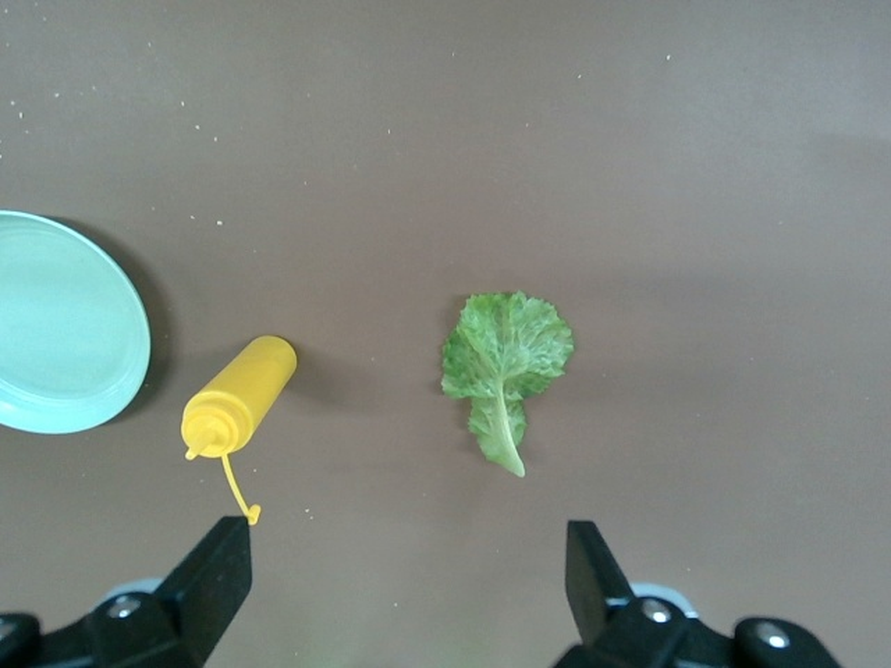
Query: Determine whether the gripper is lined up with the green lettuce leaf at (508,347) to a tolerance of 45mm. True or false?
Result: False.
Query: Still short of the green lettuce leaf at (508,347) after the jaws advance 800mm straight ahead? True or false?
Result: False.
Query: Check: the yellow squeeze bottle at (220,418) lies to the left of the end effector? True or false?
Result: True.
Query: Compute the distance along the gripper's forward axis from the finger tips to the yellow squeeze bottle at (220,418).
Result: 18.5cm.
